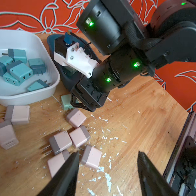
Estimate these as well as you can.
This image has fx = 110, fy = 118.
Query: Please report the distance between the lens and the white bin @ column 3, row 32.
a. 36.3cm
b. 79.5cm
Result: a
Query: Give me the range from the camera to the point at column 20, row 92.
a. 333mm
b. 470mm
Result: a
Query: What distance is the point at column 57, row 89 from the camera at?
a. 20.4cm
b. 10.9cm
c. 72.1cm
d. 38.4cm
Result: d
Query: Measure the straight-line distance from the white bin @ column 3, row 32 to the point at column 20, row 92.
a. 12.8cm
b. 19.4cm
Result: b
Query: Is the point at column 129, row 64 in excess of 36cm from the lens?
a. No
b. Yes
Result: a
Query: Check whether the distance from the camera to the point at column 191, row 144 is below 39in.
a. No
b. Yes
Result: b
